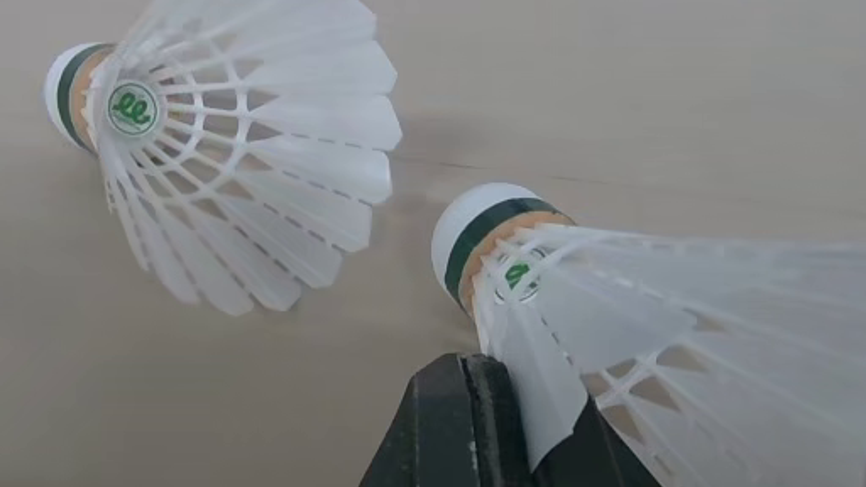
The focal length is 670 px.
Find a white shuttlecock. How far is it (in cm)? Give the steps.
Pixel: (241, 124)
Edges: (117, 213), (383, 51)
Apparent size = sqrt((383 - 117)**2 + (213 - 51)**2) = 311 px
Physical size ~ 6.6 cm
Distance = focal length * physical size / apparent size = 670 * 6.6 / 311 = 14.2 cm
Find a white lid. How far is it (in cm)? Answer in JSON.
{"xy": [484, 196], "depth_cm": 12.5}
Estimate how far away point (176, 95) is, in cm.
14.0
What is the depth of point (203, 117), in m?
0.14
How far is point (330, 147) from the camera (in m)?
0.14
